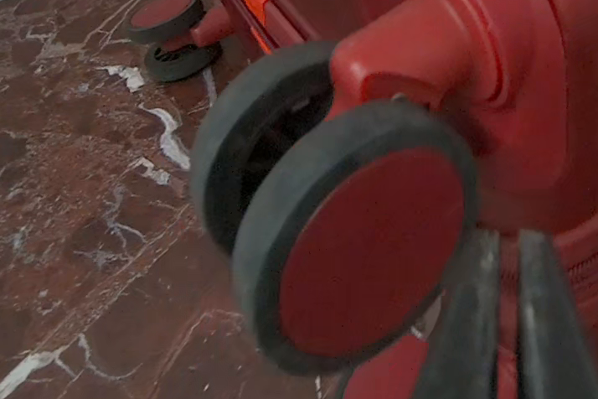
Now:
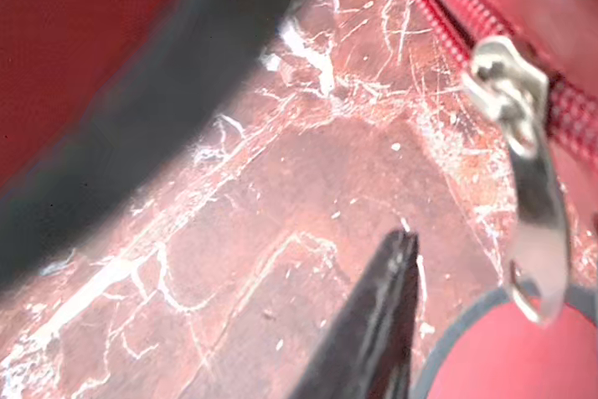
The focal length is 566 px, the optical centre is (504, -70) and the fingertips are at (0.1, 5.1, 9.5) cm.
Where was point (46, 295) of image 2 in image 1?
out of view
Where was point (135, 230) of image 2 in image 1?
[48, 326]
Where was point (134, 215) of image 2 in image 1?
[43, 314]
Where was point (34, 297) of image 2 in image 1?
out of view
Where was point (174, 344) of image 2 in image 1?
out of view
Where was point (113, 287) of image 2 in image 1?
[37, 373]
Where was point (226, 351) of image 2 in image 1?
out of view
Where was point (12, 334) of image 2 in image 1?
out of view
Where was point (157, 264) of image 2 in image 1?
[79, 349]
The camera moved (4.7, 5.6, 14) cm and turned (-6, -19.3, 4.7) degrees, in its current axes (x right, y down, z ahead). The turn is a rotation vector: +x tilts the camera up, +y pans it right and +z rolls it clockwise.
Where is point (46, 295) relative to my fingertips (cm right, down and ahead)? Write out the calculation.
In image 1: out of view, so can't triangulate
Depth ≈ 23.5 cm
Right of the camera ≈ -19.1 cm
Down from the camera ≈ 14.1 cm
Offset = (right, down, depth) - fingertips = (-19.1, 14.1, 23.5) - (0.1, 5.1, 9.5) = (-19.2, 9.0, 14.0) cm
If I closed now, would that point be between the fingertips? no
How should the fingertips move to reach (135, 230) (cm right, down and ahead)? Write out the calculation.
In image 1: (48, 326)
Lens distortion: small
Corrected for the turn = (48, 326) rotated by (6, 19.3, -4.7) degrees = (342, 210)
Parallax in x = 342 - 135 = 207 px
Pixels from centre = 342 - 504 = -162 px
Depth = (focal length · move right - pixels from centre · move ahead) / parallax = (566 · 4.7 - (-162) · 14) / 207 = (2660.2 - (-2268)) / 207 = 4928.2 / 207 = 23.8 cm
Right of the camera ≈ -15.5 cm
Down from the camera ≈ 11.7 cm
Offset = (right, down, depth) - fingertips = (-15.5, 11.7, 23.8) - (0.1, 5.1, 9.5) = (-15.6, 6.6, 14.3) cm
If I closed now, would that point be between the fingertips? no
